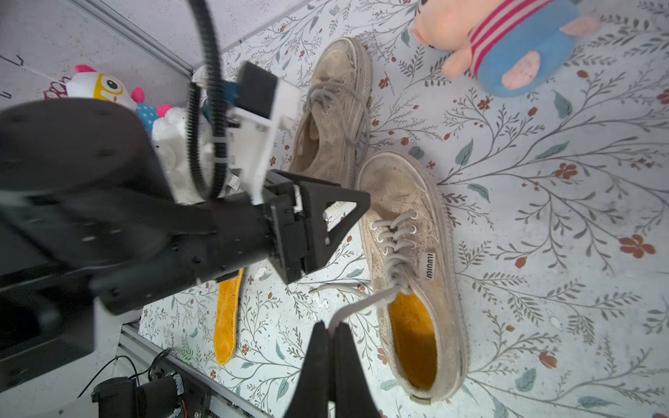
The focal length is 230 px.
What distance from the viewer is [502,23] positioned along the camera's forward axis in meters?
0.221

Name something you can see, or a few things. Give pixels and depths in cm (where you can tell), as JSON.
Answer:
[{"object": "fuzzy orange insole", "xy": [412, 336], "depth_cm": 22.4}, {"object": "lace", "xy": [366, 302]}, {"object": "floral table", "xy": [543, 180], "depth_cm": 23.8}]

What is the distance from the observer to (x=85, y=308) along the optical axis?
133 mm

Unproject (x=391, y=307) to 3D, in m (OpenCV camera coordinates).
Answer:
(0.058, 0.094, 0.229)

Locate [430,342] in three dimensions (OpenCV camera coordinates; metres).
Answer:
(0.091, 0.119, 0.216)

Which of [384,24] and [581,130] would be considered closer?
[581,130]

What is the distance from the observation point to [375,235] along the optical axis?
0.265 meters

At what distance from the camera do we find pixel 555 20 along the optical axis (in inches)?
7.90

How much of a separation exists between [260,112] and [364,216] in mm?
162

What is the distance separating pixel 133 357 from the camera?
22.53 inches

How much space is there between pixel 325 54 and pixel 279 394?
0.485 metres

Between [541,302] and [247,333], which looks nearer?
[541,302]

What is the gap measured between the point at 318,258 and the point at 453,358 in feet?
0.476

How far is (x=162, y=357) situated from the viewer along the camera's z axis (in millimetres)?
490

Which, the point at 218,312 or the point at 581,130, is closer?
the point at 581,130

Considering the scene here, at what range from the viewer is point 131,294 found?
14.2 cm

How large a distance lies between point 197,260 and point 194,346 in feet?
1.391

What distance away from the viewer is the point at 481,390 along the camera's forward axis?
23.1 cm
